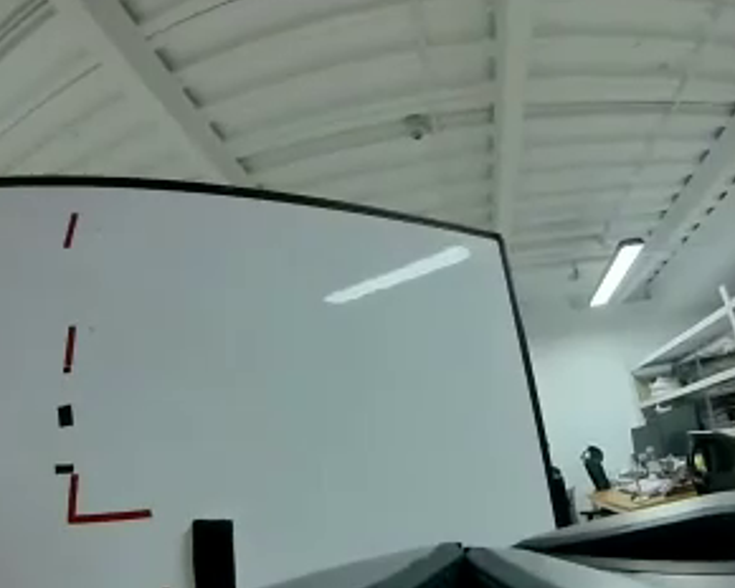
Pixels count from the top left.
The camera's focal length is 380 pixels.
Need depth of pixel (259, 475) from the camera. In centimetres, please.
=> I'd estimate 51.2 centimetres.
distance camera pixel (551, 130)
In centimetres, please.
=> That's 209.0 centimetres.
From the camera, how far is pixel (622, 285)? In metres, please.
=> 3.619 metres.
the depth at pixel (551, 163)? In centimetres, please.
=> It's roughly 234.2 centimetres from the lens.
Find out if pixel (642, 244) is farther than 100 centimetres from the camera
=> Yes.
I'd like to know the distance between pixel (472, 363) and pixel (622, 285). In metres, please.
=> 3.891 metres
